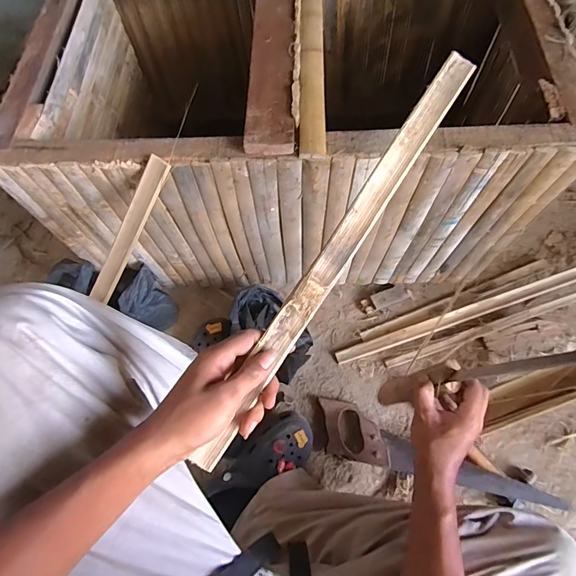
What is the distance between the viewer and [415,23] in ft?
2.720

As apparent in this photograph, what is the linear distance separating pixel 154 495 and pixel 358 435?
444mm

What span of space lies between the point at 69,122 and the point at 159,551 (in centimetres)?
58.1

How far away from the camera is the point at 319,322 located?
2.787 ft

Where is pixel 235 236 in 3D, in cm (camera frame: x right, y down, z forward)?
(-8.8, -8.7, 65.8)

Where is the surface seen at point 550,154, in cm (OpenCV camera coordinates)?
(30.6, -15.8, 47.5)

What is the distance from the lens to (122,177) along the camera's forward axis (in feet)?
1.684

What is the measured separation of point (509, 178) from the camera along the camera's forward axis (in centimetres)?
51.9

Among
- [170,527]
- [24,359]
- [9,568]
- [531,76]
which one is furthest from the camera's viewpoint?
[531,76]

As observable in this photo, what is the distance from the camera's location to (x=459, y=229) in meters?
0.643

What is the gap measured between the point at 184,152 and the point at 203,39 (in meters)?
0.492

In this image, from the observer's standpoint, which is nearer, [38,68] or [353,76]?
[38,68]

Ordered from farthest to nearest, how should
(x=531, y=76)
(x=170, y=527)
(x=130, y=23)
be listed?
(x=130, y=23)
(x=531, y=76)
(x=170, y=527)

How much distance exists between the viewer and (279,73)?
0.514 meters

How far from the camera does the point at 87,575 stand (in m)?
0.365

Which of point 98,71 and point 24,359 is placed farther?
point 98,71

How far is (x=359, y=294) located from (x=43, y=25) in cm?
73.6

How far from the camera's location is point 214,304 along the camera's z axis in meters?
0.877

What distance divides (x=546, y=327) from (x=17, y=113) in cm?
98.4

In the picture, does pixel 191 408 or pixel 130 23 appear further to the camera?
pixel 130 23

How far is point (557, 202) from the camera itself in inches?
37.84

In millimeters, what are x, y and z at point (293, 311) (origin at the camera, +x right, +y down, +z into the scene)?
(4, 21, 375)

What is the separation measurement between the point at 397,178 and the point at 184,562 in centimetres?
42.0
